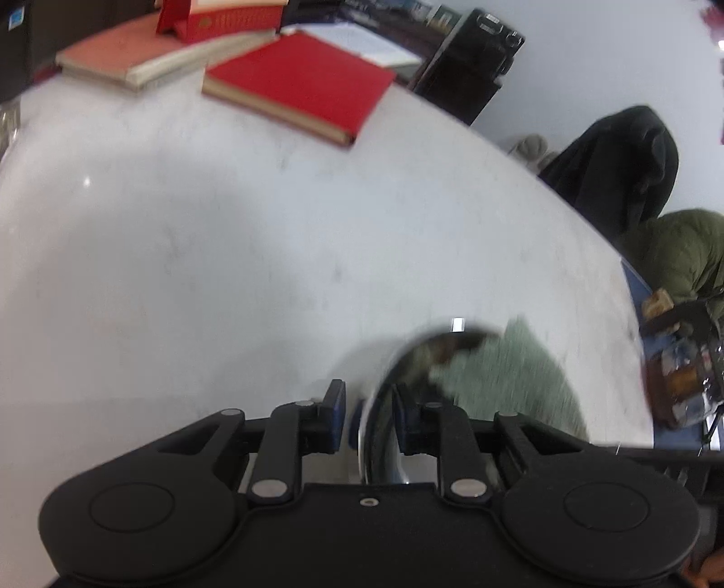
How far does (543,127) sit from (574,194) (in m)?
0.887

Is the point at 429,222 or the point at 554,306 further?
the point at 554,306

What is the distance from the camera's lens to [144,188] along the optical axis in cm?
19.5

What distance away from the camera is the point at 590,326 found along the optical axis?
353 millimetres

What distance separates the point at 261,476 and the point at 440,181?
0.348 m

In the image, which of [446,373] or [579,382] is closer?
[446,373]

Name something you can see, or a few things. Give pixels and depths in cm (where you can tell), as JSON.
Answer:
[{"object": "bowl", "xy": [420, 357]}, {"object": "blurred green cloth", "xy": [502, 370], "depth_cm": 16.3}]

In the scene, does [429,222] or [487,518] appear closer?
[487,518]

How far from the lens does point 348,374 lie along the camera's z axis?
20.0 centimetres

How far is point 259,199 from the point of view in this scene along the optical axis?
233 mm

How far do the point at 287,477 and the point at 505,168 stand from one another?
1.681 ft

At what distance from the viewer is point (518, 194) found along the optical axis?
426mm

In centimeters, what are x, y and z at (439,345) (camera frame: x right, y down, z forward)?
(3.3, 1.6, 15.7)

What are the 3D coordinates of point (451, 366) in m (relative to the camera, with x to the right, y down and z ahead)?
(0.041, 0.027, 0.163)

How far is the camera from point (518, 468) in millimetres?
69

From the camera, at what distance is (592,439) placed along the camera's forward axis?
0.879ft

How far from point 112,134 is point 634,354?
26.89 inches

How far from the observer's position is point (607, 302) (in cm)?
41.2
